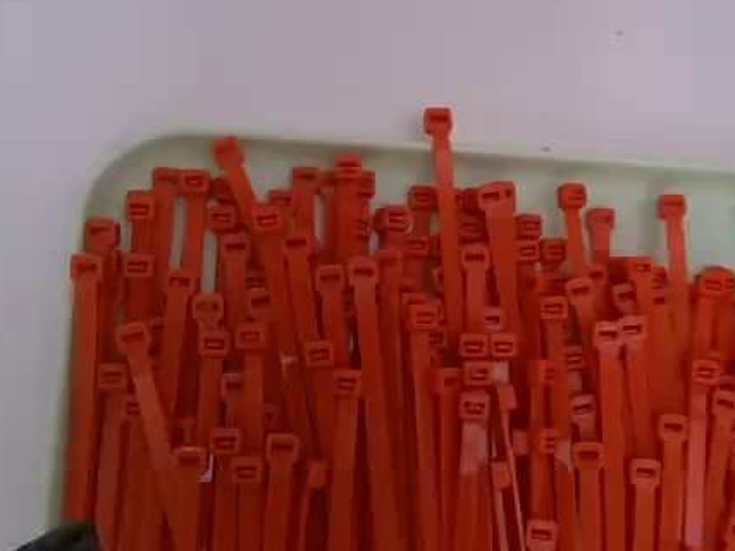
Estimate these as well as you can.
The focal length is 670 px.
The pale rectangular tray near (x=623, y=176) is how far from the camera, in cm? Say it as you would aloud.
Twenty-four centimetres

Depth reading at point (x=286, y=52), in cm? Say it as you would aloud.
Twenty-five centimetres

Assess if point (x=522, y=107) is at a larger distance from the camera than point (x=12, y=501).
Yes

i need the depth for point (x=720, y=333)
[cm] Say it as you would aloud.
Twenty-two centimetres

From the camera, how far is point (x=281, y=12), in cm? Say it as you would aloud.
Twenty-five centimetres

